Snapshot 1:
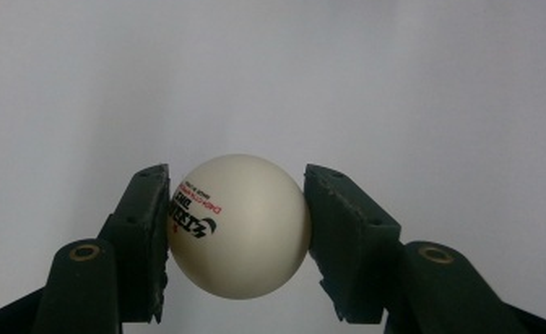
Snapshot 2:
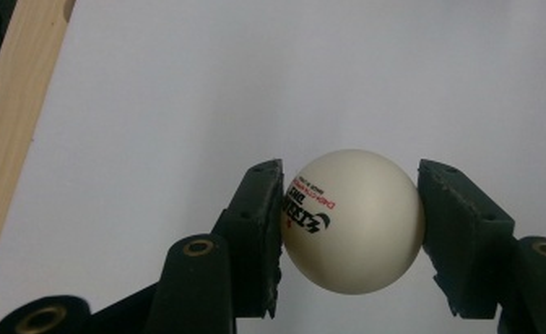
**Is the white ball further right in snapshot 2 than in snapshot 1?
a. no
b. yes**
b. yes

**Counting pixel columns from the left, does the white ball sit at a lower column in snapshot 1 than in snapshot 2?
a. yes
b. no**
a. yes

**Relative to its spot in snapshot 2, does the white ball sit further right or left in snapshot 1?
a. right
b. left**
b. left

